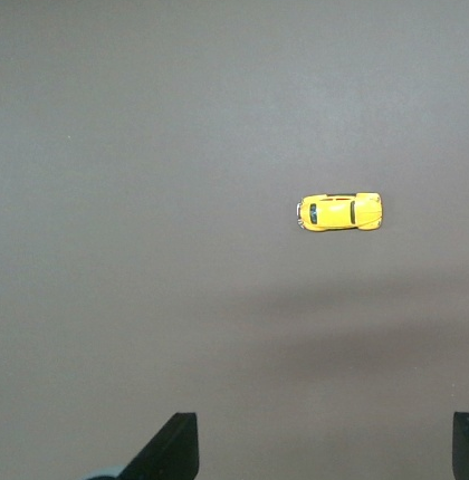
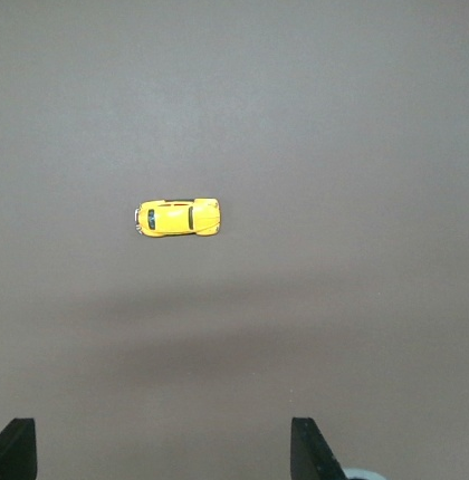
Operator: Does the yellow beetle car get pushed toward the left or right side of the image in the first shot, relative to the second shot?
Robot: right
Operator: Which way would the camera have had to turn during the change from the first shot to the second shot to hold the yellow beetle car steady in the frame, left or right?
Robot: left
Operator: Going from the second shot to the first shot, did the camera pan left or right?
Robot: left
